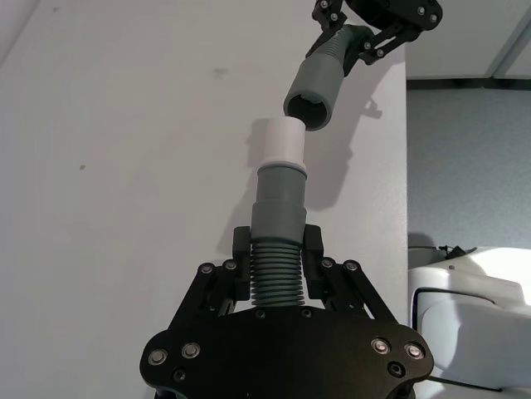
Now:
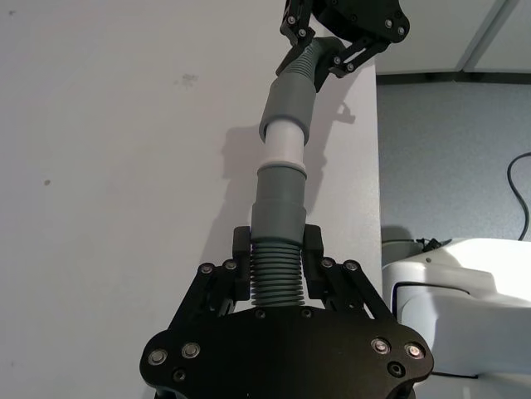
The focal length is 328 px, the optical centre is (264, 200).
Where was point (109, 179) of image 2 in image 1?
[142, 166]
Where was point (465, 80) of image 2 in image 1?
[495, 87]
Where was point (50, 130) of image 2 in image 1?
[88, 118]
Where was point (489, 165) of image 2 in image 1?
[518, 173]
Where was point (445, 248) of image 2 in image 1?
[469, 257]
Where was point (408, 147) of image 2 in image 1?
[433, 153]
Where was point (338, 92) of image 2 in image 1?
[366, 88]
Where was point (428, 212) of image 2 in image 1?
[452, 220]
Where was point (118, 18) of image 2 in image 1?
[153, 16]
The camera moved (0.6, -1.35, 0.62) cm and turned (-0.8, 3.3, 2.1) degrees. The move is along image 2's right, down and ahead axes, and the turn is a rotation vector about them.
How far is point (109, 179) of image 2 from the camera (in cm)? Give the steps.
In image 1: (142, 166)
Lens distortion: small
Without the rotation = (142, 166) rotated by (0.8, -3.3, -2.1) degrees = (119, 165)
Parallax in y = 165 - 179 = -14 px
Pixels from centre = 165 - 200 = -35 px
Depth = (focal length · move down - pixels from centre · move ahead) / parallax = (328 · (-1.35) - (-35) · 0.62) / (-14) = (-442.8 - (-21.7)) / (-14) = -421.1 / (-14) = 30.1 cm
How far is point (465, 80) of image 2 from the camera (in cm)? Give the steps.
In image 1: (495, 87)
Lens distortion: small
Without the rotation = (495, 87) rotated by (0.8, -3.3, -2.1) degrees = (465, 78)
Parallax in y = 78 - 80 = -2 px, too small to triangulate
Depth by eye ≈ 162.8 cm
